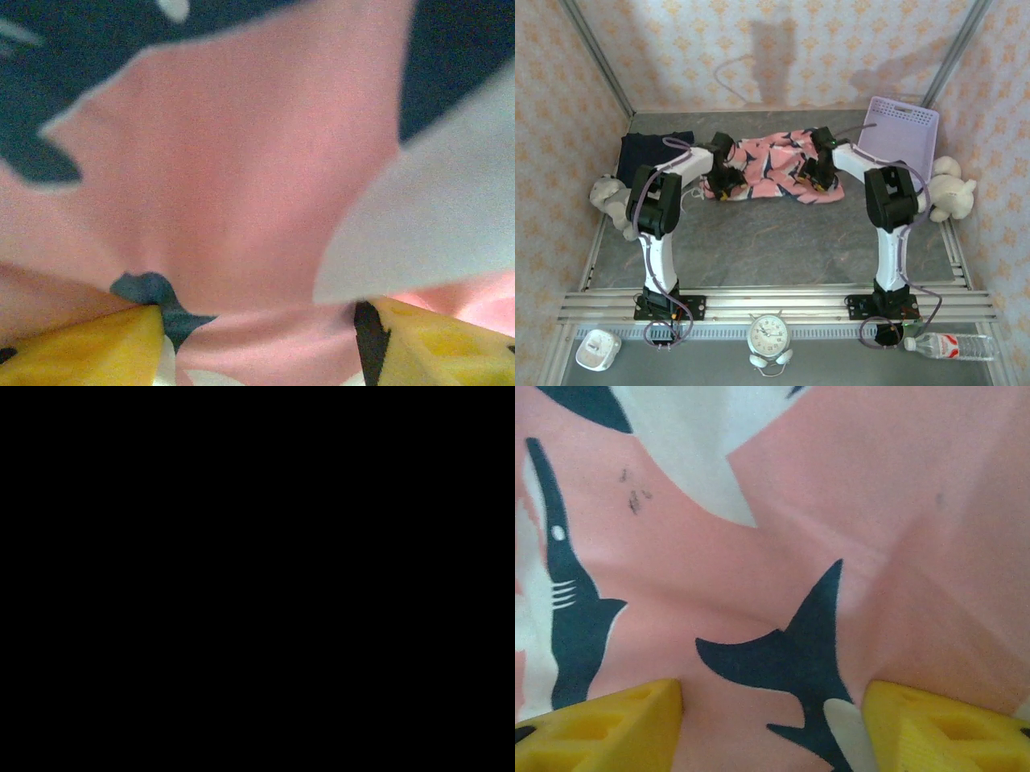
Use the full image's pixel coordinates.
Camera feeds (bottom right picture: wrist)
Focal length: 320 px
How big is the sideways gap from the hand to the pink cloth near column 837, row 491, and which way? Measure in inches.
right: 0.6 inches
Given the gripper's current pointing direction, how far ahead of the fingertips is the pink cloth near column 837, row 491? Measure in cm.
0.7 centimetres
